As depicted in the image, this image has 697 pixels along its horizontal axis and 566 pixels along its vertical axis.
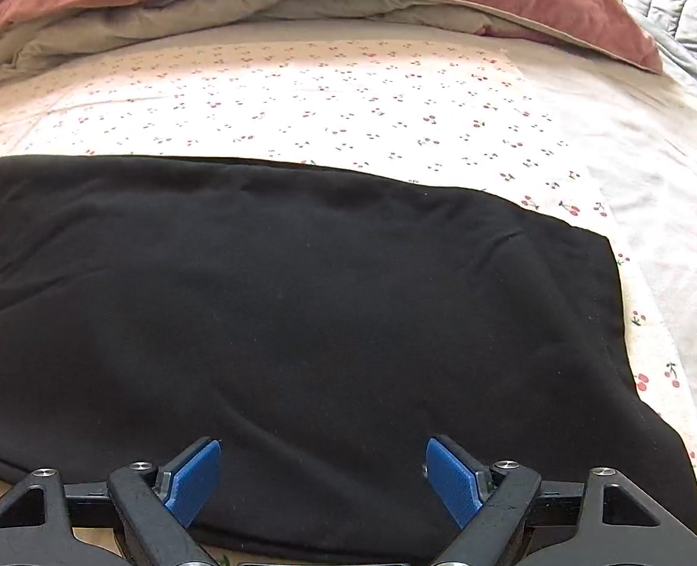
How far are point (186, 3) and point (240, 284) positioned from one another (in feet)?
1.861

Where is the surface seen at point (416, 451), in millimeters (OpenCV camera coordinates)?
(28, 67, 166)

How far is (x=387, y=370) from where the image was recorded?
191mm

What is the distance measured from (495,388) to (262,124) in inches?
11.06

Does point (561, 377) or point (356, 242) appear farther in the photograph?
point (356, 242)

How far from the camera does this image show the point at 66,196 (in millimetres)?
284

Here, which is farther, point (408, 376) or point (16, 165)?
point (16, 165)

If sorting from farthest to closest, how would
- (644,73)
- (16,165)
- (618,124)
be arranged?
(644,73), (618,124), (16,165)

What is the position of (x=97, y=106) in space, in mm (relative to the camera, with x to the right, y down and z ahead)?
(-270, -204, 404)

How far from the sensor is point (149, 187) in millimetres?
285

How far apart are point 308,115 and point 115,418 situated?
0.287 metres

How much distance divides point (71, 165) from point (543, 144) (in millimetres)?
397

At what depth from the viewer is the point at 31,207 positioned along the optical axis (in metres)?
0.278

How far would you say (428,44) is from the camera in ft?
1.677

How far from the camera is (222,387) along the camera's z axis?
0.606 ft

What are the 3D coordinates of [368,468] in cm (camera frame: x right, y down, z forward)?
(0.8, 7.2, 16.1)

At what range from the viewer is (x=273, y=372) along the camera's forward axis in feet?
0.624

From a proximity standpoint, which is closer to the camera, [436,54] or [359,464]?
[359,464]

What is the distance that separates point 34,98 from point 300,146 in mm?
458

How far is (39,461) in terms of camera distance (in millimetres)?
153

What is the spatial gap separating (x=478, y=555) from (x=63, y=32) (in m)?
0.827

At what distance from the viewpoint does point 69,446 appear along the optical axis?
6.37 inches

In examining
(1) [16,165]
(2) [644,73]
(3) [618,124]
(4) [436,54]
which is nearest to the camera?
(1) [16,165]
